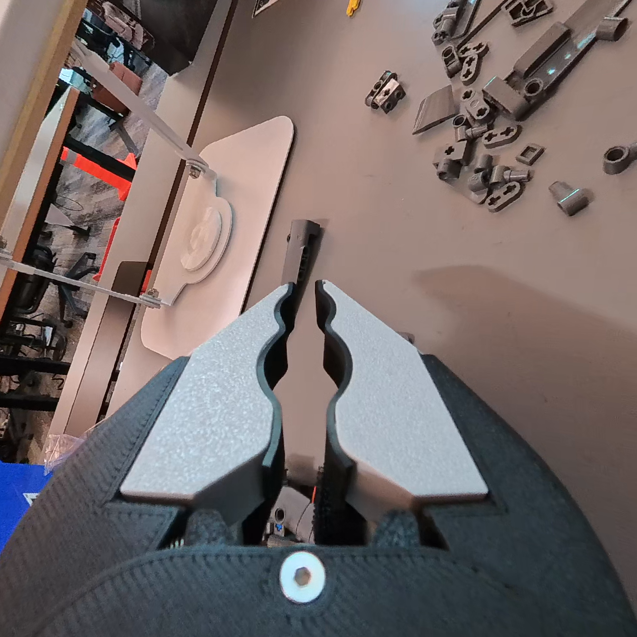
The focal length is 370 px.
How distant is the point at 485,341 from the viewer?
6.41 inches

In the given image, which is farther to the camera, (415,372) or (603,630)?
(415,372)

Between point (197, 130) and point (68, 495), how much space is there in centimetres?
46.5

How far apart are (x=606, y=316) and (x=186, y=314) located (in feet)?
0.975

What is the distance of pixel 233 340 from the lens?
9.9cm

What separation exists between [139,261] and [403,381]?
1.465 feet

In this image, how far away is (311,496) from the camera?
7.44 inches

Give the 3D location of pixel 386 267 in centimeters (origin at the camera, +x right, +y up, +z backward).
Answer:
(3.7, 2.9, -20.7)

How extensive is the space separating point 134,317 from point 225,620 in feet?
1.435

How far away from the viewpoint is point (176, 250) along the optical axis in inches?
14.78

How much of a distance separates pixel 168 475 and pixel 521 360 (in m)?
0.140

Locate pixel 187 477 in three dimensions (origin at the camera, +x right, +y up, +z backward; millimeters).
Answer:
(-24, -29, -65)

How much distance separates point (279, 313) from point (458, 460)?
6.6cm

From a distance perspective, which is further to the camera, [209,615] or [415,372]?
[415,372]

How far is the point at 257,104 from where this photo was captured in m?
0.356

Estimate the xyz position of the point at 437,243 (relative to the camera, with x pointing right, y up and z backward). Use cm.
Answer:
(6.0, 3.8, -19.1)

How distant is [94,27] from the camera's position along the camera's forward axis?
9.464 feet

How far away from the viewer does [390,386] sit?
8.6cm

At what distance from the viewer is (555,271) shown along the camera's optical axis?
153 millimetres

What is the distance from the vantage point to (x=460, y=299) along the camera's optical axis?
0.175m
